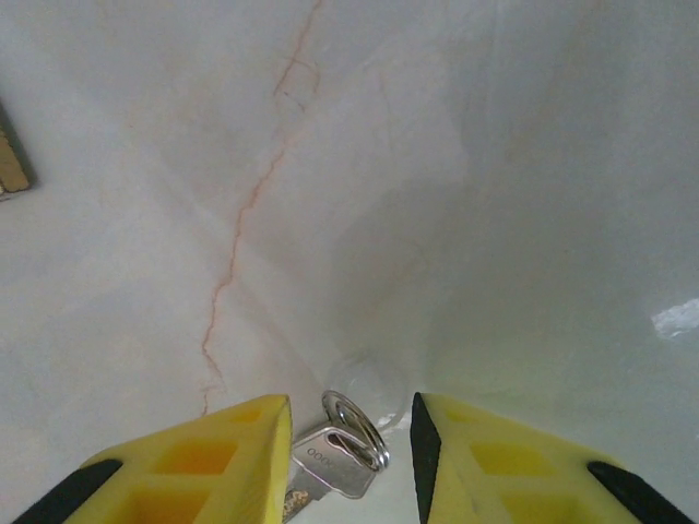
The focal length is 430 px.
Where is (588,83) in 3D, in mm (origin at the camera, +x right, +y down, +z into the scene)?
(38, -29, 68)

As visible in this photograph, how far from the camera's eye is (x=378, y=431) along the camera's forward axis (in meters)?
0.109

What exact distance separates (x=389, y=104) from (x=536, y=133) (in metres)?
0.026

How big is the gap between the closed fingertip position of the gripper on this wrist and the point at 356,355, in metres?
0.014

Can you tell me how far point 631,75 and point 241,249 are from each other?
0.083 m

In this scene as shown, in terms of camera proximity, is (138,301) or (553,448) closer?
(553,448)

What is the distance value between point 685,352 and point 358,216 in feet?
0.216

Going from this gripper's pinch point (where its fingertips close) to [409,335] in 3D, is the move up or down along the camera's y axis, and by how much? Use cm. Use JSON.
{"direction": "up", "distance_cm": 1.7}

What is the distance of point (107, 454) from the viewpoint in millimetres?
66

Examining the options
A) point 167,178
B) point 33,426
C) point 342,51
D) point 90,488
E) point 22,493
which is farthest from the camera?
point 22,493

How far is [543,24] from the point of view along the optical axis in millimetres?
67

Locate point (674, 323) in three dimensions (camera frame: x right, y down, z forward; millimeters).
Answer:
(59, 11, 76)

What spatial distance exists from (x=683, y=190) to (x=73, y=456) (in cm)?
20.8

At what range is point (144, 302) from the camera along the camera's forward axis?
4.75 inches

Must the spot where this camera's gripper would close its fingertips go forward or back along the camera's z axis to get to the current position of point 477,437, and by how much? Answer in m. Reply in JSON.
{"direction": "back", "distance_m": 0.023}

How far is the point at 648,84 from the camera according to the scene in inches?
2.57

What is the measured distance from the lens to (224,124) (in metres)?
0.092

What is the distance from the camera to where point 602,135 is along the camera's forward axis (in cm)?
7.0

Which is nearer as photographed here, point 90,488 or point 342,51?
point 90,488

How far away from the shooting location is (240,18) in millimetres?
82

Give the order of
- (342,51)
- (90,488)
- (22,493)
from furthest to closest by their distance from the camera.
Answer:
(22,493) → (342,51) → (90,488)

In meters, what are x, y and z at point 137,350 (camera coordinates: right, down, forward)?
(-0.064, 0.027, 0.130)

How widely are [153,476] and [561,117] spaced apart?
3.31 inches

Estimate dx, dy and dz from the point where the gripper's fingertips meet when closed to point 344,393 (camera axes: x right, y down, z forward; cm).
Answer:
(-0.2, 0.0, 1.4)

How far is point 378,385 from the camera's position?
104 mm

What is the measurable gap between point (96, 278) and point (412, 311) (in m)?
0.092

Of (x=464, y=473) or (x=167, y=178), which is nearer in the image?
(x=464, y=473)
